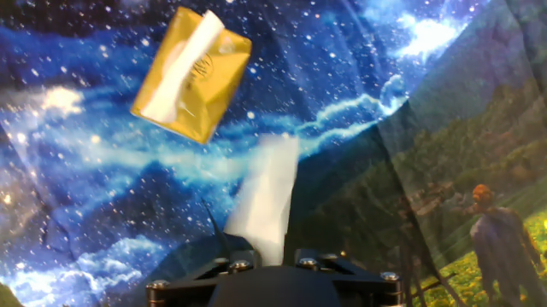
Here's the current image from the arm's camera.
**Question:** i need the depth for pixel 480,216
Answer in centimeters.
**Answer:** 53.4

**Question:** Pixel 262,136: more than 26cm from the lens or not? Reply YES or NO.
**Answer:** YES.

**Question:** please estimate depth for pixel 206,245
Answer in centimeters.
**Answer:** 49.7

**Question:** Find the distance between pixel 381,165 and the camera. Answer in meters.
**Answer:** 0.515

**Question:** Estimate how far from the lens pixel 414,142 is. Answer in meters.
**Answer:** 0.517

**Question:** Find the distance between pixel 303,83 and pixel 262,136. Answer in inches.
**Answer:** 3.4

